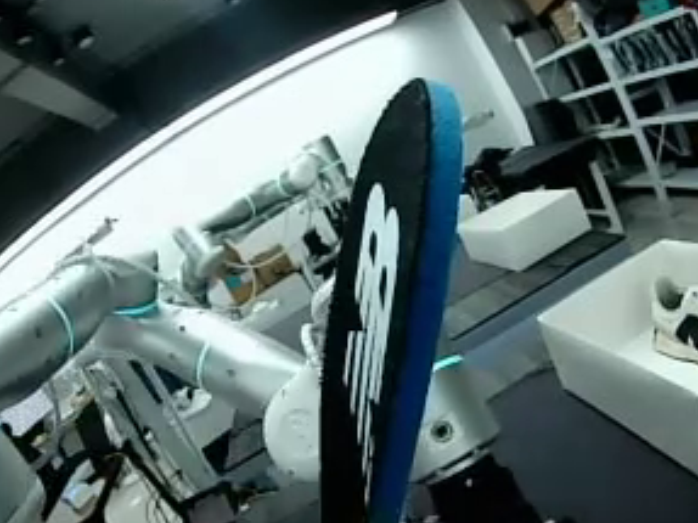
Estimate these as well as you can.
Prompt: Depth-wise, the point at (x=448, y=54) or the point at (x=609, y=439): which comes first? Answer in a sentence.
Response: Of the point at (x=448, y=54) and the point at (x=609, y=439), nearest the camera position is the point at (x=609, y=439).

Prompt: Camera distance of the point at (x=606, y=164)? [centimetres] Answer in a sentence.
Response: Along the camera's viewing axis, the point at (x=606, y=164) is 457 cm out.

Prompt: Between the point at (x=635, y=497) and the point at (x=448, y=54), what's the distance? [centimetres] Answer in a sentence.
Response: Between the point at (x=635, y=497) and the point at (x=448, y=54), the distance is 492 cm.

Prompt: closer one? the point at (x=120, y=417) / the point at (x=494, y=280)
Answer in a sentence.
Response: From the camera's viewpoint, the closer of the point at (x=120, y=417) and the point at (x=494, y=280) is the point at (x=494, y=280).

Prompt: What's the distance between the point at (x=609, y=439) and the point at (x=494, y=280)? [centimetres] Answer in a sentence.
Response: Measured point to point, the point at (x=609, y=439) and the point at (x=494, y=280) are 91 cm apart.

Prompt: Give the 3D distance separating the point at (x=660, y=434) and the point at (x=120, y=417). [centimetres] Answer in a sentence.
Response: From the point at (x=660, y=434) to the point at (x=120, y=417) it is 203 cm.

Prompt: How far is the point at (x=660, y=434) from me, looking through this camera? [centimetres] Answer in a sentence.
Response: The depth at the point at (x=660, y=434) is 52 cm.

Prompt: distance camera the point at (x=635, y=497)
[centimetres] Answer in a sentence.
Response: The distance from the camera to the point at (x=635, y=497) comes out to 50 cm.

